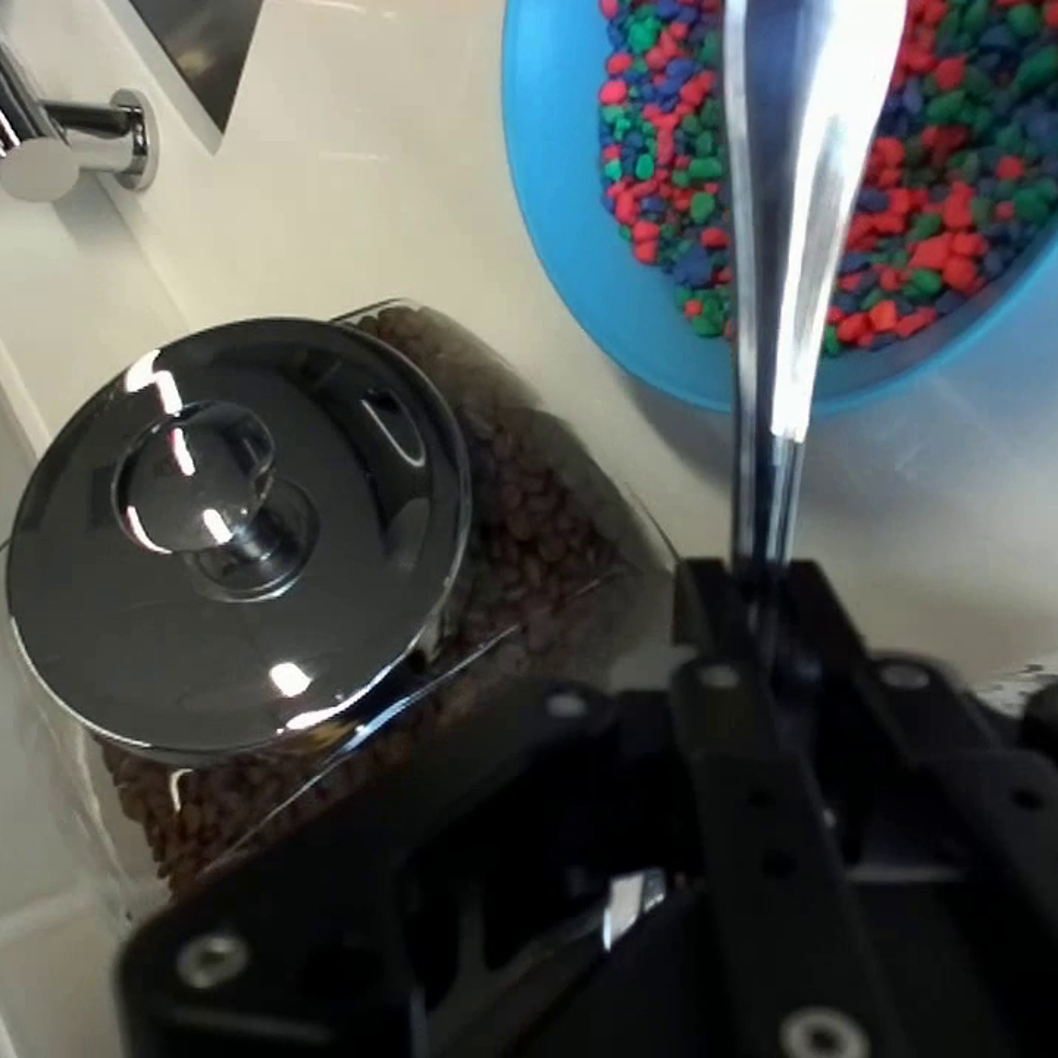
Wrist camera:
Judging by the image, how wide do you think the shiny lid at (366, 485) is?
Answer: Approximately 12.7 cm.
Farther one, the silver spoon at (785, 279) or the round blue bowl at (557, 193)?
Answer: The round blue bowl is further.
